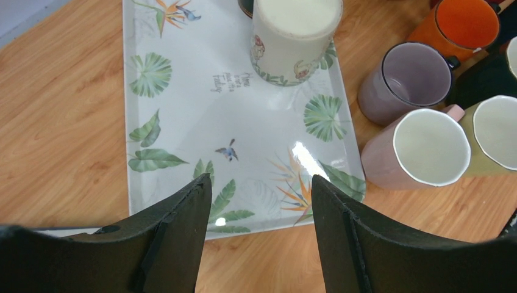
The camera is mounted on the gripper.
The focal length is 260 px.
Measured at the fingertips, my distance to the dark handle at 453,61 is 33.9 centimetres.
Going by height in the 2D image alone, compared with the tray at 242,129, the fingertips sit lower.
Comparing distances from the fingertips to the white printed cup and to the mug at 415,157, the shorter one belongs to the white printed cup.
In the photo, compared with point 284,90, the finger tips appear lower.
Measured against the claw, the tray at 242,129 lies left.
